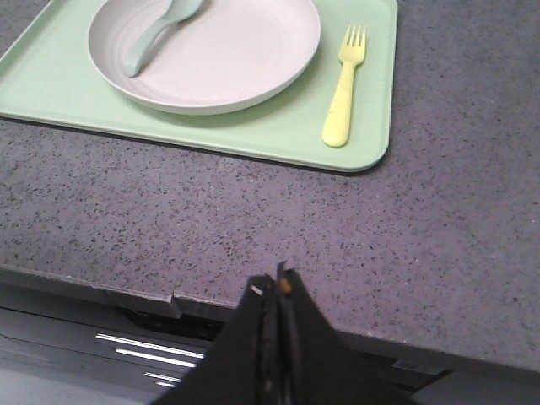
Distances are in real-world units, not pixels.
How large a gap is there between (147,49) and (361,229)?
270 mm

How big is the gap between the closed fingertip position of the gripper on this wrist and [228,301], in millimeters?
176

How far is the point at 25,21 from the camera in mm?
463

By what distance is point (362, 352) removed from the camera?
0.31m

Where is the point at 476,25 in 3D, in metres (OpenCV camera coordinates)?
(0.227, -0.181, 0.455)

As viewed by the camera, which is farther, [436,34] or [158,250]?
[436,34]

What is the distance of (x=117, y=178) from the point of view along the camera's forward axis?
1.124 feet

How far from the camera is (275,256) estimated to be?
0.30m

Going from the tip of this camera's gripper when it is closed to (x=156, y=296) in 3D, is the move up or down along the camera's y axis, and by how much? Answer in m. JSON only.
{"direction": "down", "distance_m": 0.039}

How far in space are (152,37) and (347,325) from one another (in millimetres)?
324

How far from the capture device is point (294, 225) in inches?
12.49

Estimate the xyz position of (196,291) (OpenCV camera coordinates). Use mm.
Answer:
(-49, 68, 288)

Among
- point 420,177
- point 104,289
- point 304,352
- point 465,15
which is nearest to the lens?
point 304,352

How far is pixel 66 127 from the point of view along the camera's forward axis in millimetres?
374

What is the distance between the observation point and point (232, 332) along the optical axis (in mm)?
83

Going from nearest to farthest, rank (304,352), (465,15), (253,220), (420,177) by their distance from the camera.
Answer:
(304,352)
(253,220)
(420,177)
(465,15)

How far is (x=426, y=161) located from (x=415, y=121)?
45mm

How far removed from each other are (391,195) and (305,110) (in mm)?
112

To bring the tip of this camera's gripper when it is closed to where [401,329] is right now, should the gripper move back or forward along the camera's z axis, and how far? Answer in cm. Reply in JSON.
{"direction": "forward", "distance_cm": 15.8}

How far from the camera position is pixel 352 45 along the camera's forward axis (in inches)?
16.88

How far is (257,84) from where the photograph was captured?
39.5cm

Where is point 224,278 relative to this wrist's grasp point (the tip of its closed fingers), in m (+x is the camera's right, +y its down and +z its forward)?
(-0.033, 0.028, 0.177)

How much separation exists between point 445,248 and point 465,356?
0.07 m

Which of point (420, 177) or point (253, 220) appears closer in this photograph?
point (253, 220)

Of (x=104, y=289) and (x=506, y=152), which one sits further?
(x=506, y=152)

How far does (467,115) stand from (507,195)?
87mm

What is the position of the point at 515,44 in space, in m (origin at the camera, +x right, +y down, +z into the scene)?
(0.258, -0.155, 0.437)
